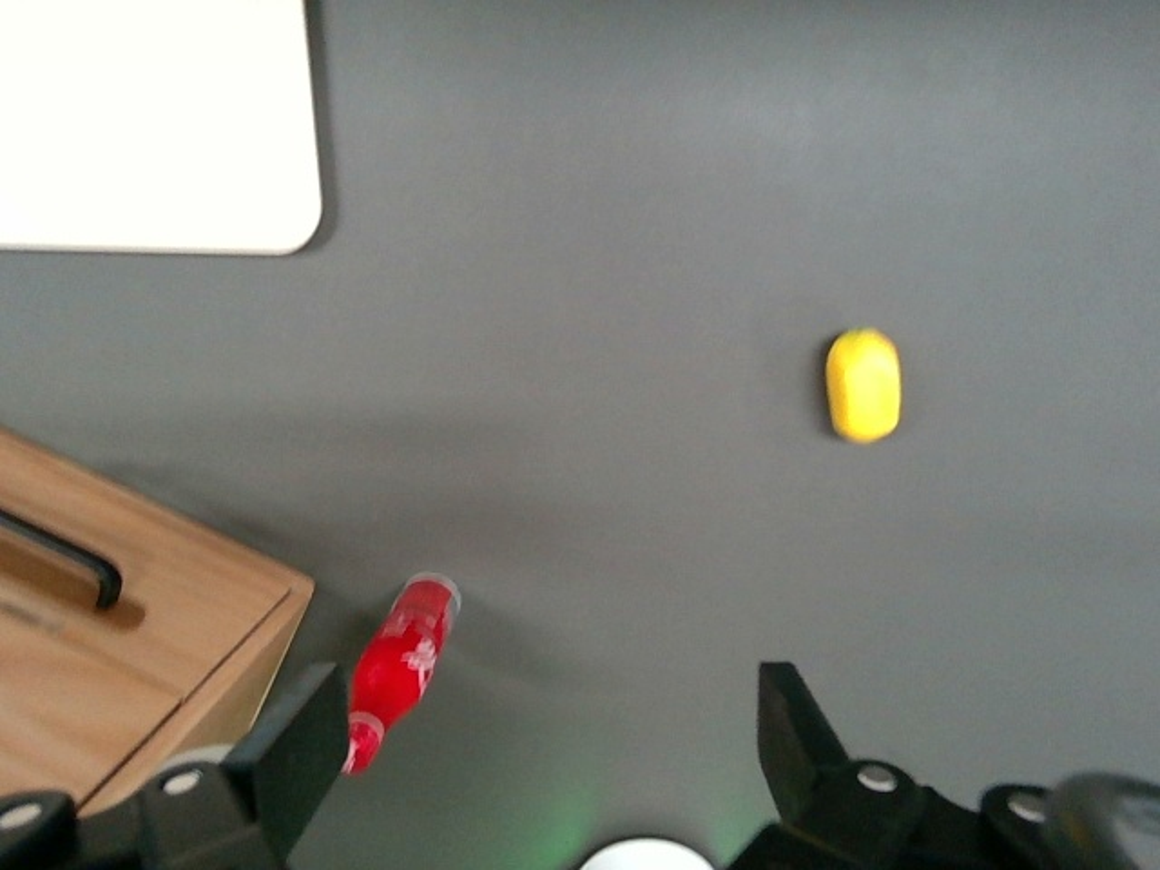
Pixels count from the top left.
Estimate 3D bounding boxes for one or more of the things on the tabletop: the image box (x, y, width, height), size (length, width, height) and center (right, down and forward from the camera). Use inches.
- yellow object: [826, 328, 75, 116]; [3.2, 1.8, 1.8]; [7.9, -1.5, 19.9] in

